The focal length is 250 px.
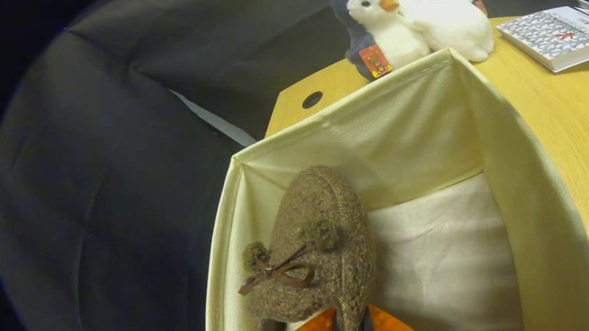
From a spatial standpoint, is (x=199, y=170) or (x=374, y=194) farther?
(x=199, y=170)

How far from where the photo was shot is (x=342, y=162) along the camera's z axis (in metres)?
0.19

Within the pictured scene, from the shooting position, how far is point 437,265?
0.18 m

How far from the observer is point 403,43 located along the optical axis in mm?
295

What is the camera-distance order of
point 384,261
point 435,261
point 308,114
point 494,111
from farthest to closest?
point 308,114, point 384,261, point 435,261, point 494,111

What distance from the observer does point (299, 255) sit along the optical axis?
0.14 metres

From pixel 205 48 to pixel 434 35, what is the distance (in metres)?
0.66

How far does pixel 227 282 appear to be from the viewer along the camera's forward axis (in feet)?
0.48

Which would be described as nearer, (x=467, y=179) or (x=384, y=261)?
(x=467, y=179)

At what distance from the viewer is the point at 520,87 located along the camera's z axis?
0.22 m

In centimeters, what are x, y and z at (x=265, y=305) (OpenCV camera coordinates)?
(-2.3, 9.7, 13.0)

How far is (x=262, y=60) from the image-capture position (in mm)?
710

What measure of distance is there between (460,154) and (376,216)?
12.3 centimetres

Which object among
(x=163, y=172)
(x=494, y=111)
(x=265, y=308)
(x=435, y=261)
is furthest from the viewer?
(x=163, y=172)

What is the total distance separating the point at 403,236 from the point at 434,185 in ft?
0.22

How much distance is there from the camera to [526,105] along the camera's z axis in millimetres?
208

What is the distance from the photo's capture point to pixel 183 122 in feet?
2.66

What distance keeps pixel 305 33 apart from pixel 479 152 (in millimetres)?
638

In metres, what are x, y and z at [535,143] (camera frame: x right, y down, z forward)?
(0.092, -0.017, 0.064)

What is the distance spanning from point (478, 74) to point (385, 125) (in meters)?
0.08

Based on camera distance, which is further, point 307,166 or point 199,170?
point 199,170

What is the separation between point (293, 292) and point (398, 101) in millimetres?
148

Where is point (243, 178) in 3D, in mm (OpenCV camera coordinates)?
(-41, 11, 197)
